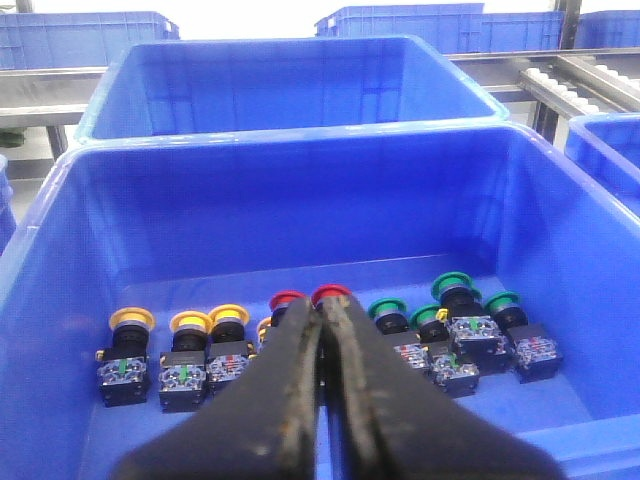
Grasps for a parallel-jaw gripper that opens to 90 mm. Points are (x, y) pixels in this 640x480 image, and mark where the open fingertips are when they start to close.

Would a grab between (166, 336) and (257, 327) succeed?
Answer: Yes

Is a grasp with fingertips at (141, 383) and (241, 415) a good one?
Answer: No

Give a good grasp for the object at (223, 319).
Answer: [[160, 348], [256, 337]]

